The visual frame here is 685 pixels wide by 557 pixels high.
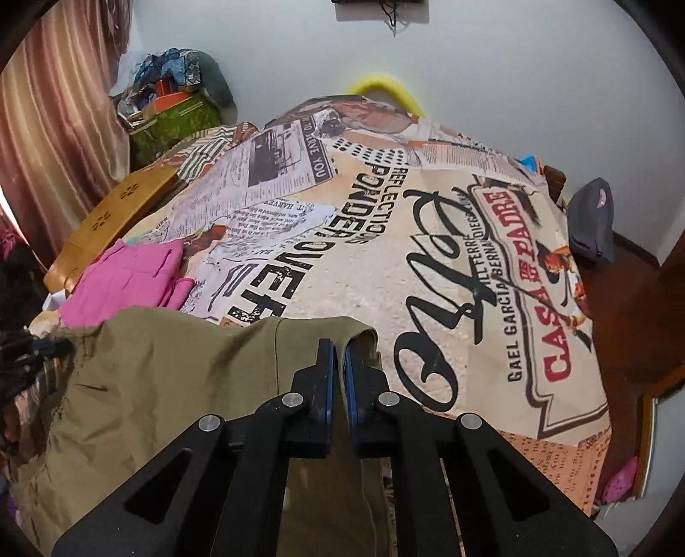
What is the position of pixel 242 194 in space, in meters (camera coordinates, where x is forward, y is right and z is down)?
(0.421, -0.160, -0.156)

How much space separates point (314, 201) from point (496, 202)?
0.264 meters

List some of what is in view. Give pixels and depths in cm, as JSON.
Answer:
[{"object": "bedspread", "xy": [428, 257], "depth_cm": 24.6}]

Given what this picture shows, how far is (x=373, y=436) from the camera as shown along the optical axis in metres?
0.065

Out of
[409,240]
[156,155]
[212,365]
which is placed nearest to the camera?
[212,365]

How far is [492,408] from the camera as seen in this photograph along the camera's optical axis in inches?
6.76

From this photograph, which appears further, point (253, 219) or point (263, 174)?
point (263, 174)

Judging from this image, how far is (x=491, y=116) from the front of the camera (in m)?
0.901

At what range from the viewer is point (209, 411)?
0.137 meters

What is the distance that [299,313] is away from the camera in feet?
0.691

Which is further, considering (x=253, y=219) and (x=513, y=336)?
(x=253, y=219)

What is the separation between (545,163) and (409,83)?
797mm

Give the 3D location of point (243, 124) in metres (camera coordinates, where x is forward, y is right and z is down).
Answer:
(0.783, -0.326, -0.572)

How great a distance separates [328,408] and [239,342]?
9.4 cm

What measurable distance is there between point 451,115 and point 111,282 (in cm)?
139.1

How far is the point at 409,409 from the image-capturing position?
70mm

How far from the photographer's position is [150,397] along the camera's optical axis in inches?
5.93

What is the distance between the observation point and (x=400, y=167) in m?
0.395
